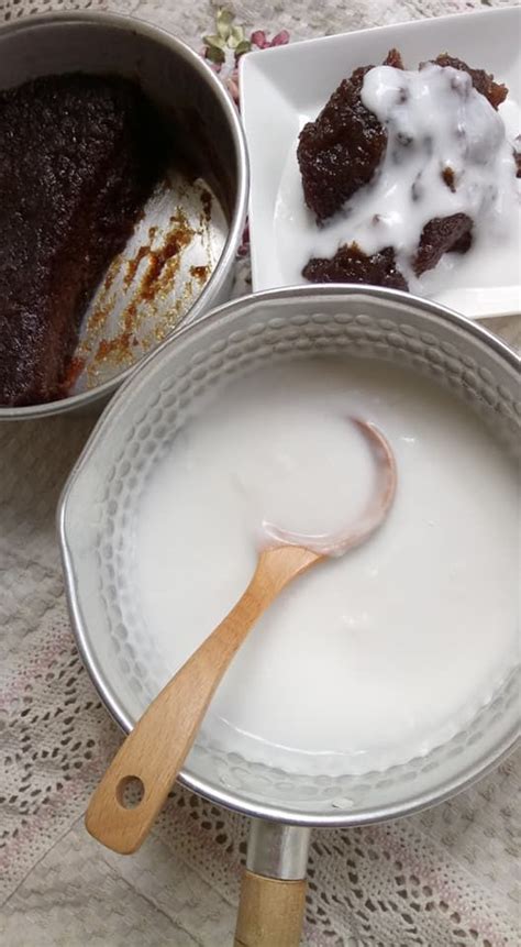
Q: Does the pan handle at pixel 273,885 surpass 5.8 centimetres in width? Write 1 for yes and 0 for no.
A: 0
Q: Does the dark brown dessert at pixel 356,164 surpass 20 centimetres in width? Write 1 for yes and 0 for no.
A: 0
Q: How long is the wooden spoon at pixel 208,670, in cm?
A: 17.8
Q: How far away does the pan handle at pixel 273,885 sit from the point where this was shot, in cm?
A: 56.9
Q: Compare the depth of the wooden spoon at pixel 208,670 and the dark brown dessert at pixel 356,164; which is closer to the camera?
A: wooden spoon
